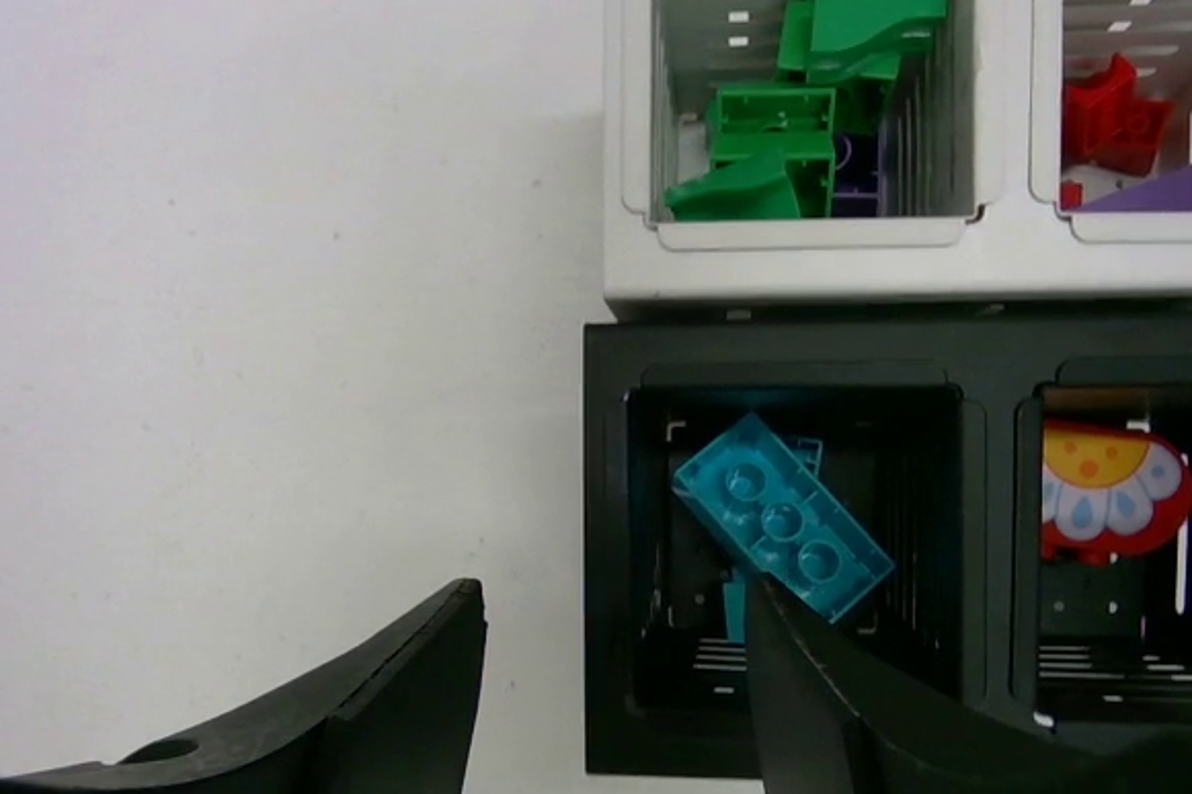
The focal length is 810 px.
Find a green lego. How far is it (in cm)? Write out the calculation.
Location: (745, 189)
Edge pixels: (675, 217), (790, 181)
Span in pixels = sqrt((790 - 675)**2 + (217 - 181)**2) = 121 px
Physical span ~ 3.1 cm
Depth = focal length * physical span / span in pixels = 810 * 3.1 / 121 = 20.8 cm
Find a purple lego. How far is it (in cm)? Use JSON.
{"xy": [1174, 193], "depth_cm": 24.2}
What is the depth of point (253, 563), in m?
0.34
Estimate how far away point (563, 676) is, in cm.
32.2
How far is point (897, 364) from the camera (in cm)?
18.1
